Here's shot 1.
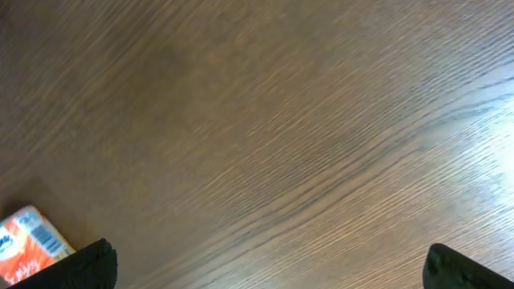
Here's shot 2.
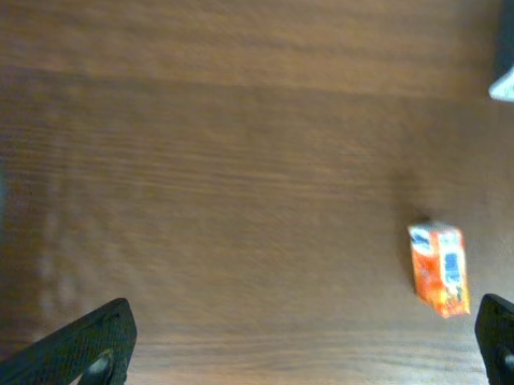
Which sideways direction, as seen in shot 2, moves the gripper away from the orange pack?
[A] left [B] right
A
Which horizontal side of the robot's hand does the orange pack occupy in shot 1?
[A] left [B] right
A
